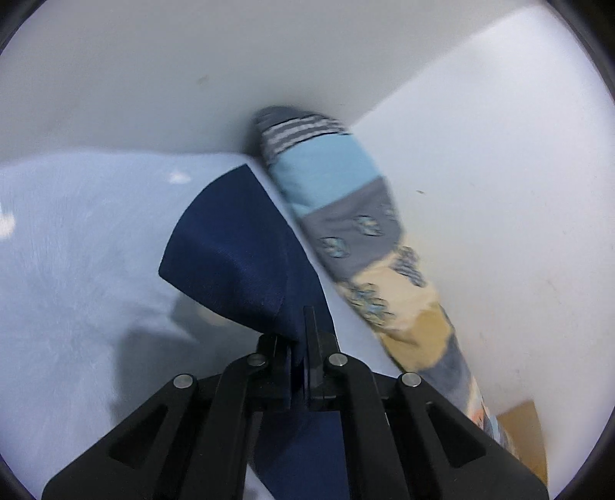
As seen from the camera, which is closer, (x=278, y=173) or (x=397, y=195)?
(x=278, y=173)

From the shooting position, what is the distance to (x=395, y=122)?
0.720 meters

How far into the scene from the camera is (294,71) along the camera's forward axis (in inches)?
12.46

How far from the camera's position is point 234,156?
34.5cm

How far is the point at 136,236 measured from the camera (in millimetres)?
156

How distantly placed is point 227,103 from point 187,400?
0.368m

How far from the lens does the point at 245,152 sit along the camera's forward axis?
0.426 metres

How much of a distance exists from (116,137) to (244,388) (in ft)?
0.923

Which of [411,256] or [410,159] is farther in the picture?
[410,159]

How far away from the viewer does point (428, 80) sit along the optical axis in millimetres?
606

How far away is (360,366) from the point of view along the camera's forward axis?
0.233 ft

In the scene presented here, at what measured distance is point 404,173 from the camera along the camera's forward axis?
76.7 centimetres

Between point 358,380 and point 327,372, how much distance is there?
0.040ft

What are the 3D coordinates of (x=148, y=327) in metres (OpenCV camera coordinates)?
(-0.098, 0.050, 0.130)

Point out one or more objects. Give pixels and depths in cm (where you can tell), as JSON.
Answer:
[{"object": "cardboard box", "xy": [527, 431]}, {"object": "sheet", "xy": [77, 250]}, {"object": "bolster", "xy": [346, 215], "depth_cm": 37.3}]

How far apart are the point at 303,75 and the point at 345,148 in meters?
0.161

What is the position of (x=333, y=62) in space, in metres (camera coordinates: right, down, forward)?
(0.073, -0.367, 0.346)

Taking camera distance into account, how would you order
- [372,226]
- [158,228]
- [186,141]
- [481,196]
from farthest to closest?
[481,196] > [372,226] > [186,141] > [158,228]
